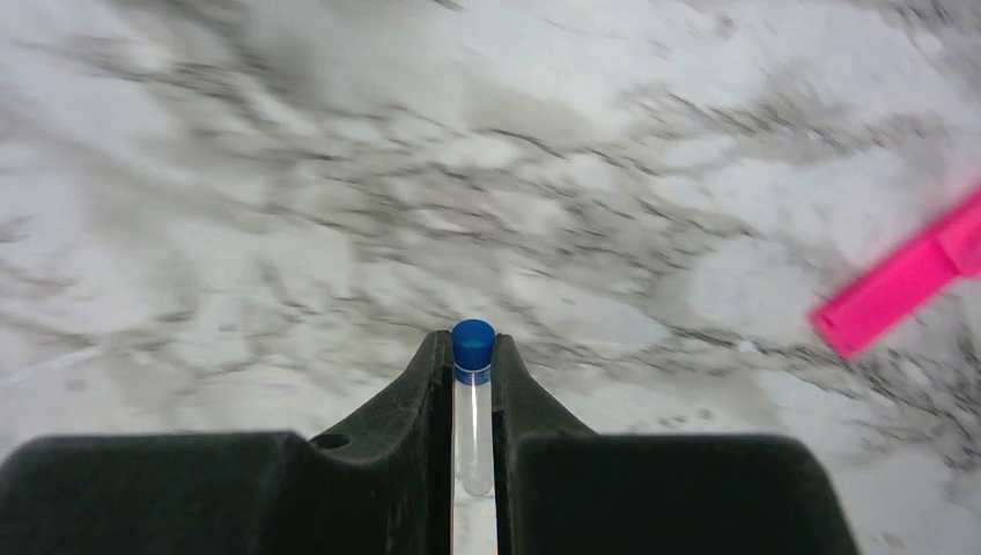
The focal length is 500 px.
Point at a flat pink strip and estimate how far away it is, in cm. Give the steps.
Location: (904, 283)
Opposite edges: (892, 249), (929, 298)
Span in pixels = sqrt((929 - 892)**2 + (298 - 249)**2) = 61 px
Real span ~ 2.5 cm
Distance = focal length * real span / span in pixels = 500 * 2.5 / 61 = 20.5 cm
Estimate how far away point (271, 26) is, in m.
0.193
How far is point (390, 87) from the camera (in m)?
0.199
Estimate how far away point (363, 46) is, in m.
0.195
